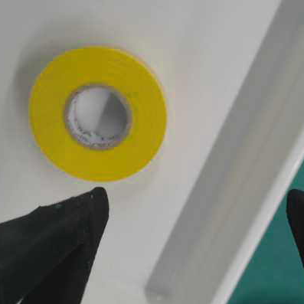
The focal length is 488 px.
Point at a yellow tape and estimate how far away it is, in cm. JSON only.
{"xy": [151, 116], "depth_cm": 25.9}
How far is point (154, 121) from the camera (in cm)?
26.0
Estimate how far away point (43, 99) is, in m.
0.254
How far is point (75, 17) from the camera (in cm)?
26.1
